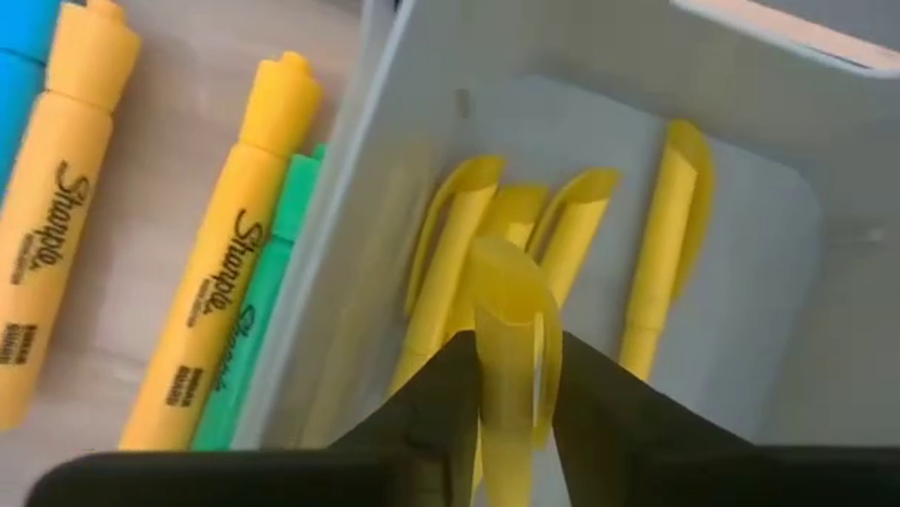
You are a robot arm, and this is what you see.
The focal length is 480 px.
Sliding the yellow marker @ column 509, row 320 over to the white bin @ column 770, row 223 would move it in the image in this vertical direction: up.
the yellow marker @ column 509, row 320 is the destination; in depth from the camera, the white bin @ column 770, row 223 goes closer
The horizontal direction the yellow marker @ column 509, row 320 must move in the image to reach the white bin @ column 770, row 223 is right.
